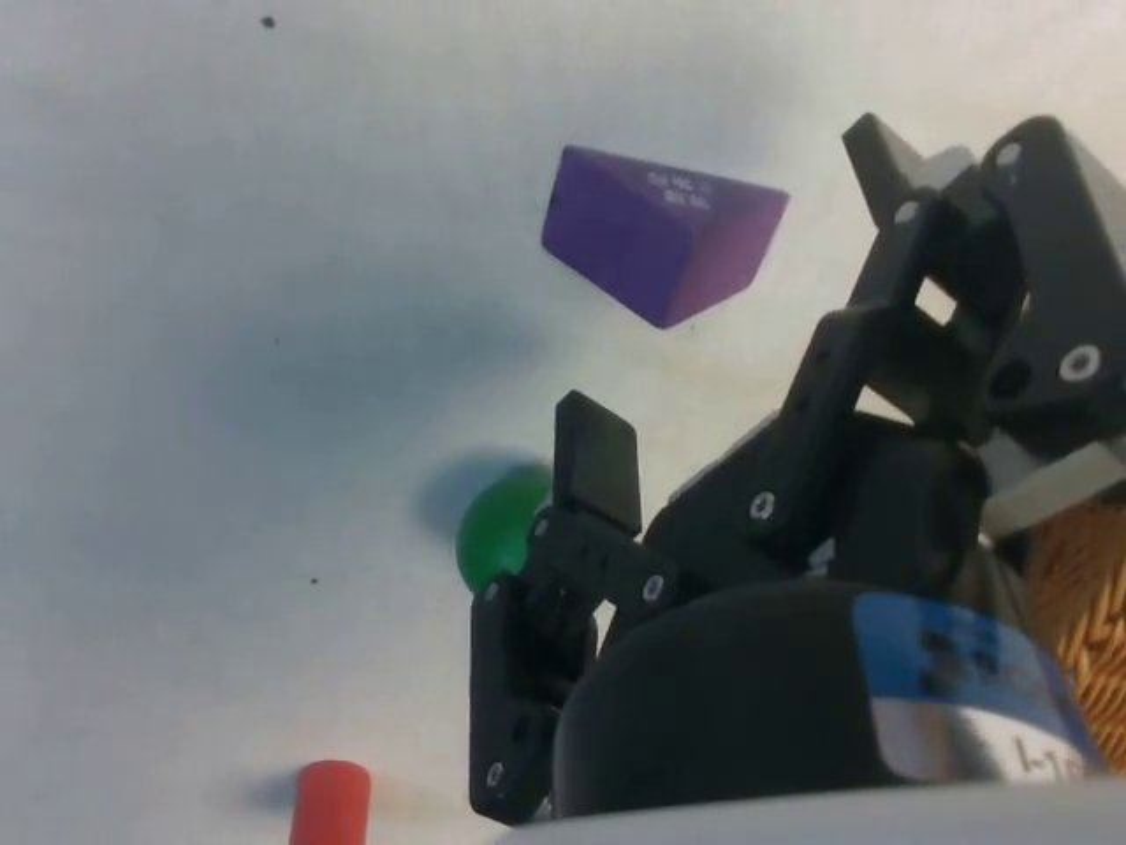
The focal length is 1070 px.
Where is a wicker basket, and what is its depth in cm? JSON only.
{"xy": [1077, 576], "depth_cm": 30.1}
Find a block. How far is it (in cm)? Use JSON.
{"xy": [671, 238], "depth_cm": 24.5}
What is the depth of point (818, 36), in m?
0.245
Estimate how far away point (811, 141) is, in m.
0.262
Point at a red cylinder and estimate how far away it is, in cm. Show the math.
Position in the image: (335, 787)
Opposite edges: (296, 802), (368, 802)
Size in the image = 368 − 296 = 72 px
Real size ≈ 2.8 cm
Depth = focal length × real size ÷ size in the image = 1070 × 2.8 ÷ 72 = 41.6 cm
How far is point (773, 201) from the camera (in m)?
0.266
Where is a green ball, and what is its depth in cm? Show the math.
Position in the image: (495, 527)
Opposite edges: (473, 590), (520, 470)
Size in the image = √((520 − 473)² + (590 − 470)²) = 129 px
Real size ≈ 3.8 cm
Depth = focal length × real size ÷ size in the image = 1070 × 3.8 ÷ 129 = 31.5 cm
